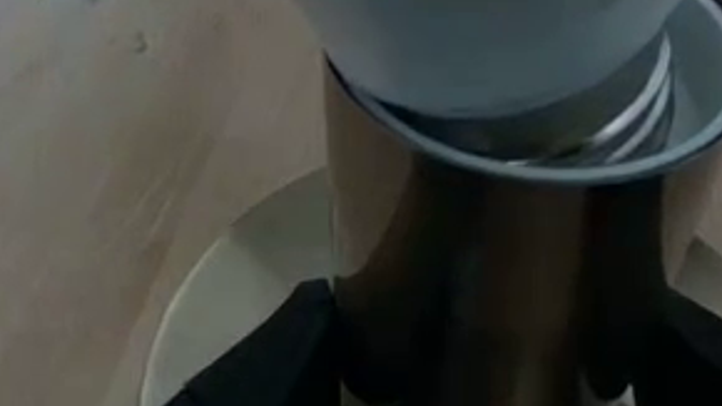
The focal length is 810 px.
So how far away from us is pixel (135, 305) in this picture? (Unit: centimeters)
Roughly 15.3 centimeters.
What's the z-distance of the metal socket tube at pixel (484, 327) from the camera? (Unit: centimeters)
The metal socket tube at pixel (484, 327) sits about 8.5 centimeters away.
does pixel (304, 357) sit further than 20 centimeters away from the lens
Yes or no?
no
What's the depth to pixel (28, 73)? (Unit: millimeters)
About 194 millimeters from the camera.
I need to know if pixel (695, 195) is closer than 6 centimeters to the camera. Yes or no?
no
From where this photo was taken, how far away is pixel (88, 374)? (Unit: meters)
Approximately 0.143 meters.
